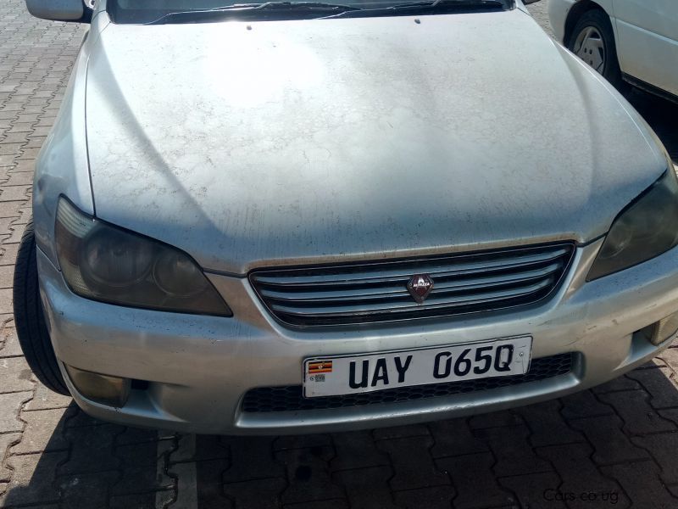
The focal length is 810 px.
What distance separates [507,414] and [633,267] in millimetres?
800

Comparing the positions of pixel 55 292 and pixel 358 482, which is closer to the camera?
pixel 55 292

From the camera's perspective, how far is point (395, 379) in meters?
2.06

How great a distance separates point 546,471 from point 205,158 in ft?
4.62

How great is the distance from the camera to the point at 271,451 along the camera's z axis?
8.57ft

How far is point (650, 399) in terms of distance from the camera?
2830 mm

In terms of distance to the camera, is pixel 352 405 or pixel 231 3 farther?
pixel 231 3

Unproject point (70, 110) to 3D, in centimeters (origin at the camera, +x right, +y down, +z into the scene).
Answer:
(-83, -45, 252)

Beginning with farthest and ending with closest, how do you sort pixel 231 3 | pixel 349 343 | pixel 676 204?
pixel 231 3 → pixel 676 204 → pixel 349 343

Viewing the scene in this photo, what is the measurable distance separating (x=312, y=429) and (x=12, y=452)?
110 cm

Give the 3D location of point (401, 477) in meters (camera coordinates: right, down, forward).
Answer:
(0.19, 0.69, 2.50)

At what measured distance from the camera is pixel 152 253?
2.03m

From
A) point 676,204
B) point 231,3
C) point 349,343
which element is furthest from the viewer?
point 231,3

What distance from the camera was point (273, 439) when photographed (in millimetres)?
2658

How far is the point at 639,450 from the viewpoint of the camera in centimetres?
259

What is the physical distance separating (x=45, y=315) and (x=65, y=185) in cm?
36

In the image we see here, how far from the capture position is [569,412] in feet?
9.14

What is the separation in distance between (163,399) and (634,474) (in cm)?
145

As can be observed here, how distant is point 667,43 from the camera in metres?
4.86

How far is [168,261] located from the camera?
79.7 inches

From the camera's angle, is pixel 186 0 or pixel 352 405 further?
pixel 186 0

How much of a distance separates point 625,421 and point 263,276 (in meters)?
1.45

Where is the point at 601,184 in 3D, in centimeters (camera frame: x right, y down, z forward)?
(72, -19, 223)
